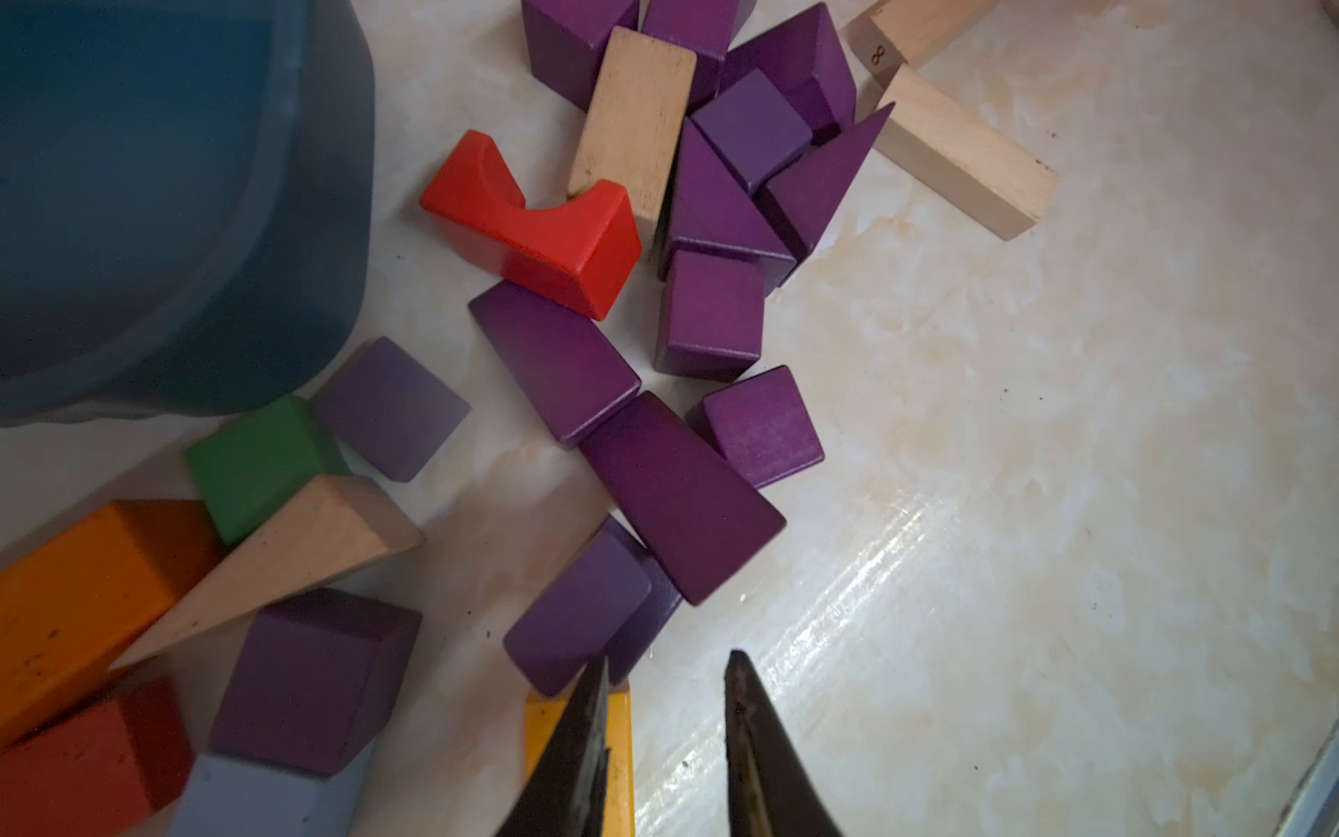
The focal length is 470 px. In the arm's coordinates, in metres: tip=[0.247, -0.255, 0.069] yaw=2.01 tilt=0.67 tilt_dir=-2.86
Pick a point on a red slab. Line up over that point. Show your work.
Red slab: at (123, 782)
Where the gripper would land: (649, 636)
Offset right in the picture ~ -0.129 m
Offset up in the picture ~ -0.031 m
Picture right, in the arm's axes = (cos(yaw), sin(yaw)) = (cos(2.01), sin(2.01)) = (-0.425, 0.905)
Picture up, in the arm's axes = (-sin(yaw), cos(yaw)) = (-0.905, -0.425)
Move = offset right * picture right + offset up * picture up = -0.129 * (-0.425, 0.905) + (-0.031) * (-0.905, -0.425) = (0.083, -0.104) m
New position = tip + move = (0.247, -0.255) + (0.083, -0.104) = (0.330, -0.359) m
Length of the move = sqrt(0.083**2 + (-0.104)**2) = 0.133 m
Already lined up (within 0.02 m)? 0.133 >= 0.02, so no
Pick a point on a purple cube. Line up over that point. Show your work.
Purple cube: at (388, 408)
Where the gripper would land: (649, 636)
Offset right in the picture ~ -0.076 m
Offset up in the picture ~ 0.058 m
Picture right, in the arm's axes = (cos(yaw), sin(yaw)) = (cos(2.01), sin(2.01)) = (-0.425, 0.905)
Picture up, in the arm's axes = (-sin(yaw), cos(yaw)) = (-0.905, -0.425)
Move = offset right * picture right + offset up * picture up = -0.076 * (-0.425, 0.905) + 0.058 * (-0.905, -0.425) = (-0.020, -0.093) m
New position = tip + move = (0.247, -0.255) + (-0.020, -0.093) = (0.227, -0.348) m
Length of the move = sqrt((-0.020)**2 + (-0.093)**2) = 0.095 m
Already lined up (within 0.02 m)? 0.095 >= 0.02, so no
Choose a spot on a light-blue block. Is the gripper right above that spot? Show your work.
Light-blue block: at (244, 797)
Where the gripper would land: (649, 636)
Offset right in the picture ~ -0.092 m
Offset up in the picture ~ -0.030 m
Picture right, in the arm's axes = (cos(yaw), sin(yaw)) = (cos(2.01), sin(2.01)) = (-0.425, 0.905)
Picture up, in the arm's axes = (-sin(yaw), cos(yaw)) = (-0.905, -0.425)
Move = offset right * picture right + offset up * picture up = -0.092 * (-0.425, 0.905) + (-0.030) * (-0.905, -0.425) = (0.066, -0.071) m
New position = tip + move = (0.247, -0.255) + (0.066, -0.071) = (0.313, -0.326) m
Length of the move = sqrt(0.066**2 + (-0.071)**2) = 0.097 m
Lined up (within 0.02 m)? 0.097 >= 0.02, so no
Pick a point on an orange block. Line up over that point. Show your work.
Orange block: at (569, 251)
Where the gripper would land: (649, 636)
Offset right in the picture ~ -0.023 m
Offset up in the picture ~ 0.095 m
Picture right, in the arm's axes = (cos(yaw), sin(yaw)) = (cos(2.01), sin(2.01)) = (-0.425, 0.905)
Picture up, in the arm's axes = (-sin(yaw), cos(yaw)) = (-0.905, -0.425)
Move = offset right * picture right + offset up * picture up = -0.023 * (-0.425, 0.905) + 0.095 * (-0.905, -0.425) = (-0.076, -0.061) m
New position = tip + move = (0.247, -0.255) + (-0.076, -0.061) = (0.171, -0.316) m
Length of the move = sqrt((-0.076)**2 + (-0.061)**2) = 0.097 m
Already lined up (within 0.02 m)? 0.097 >= 0.02, so no
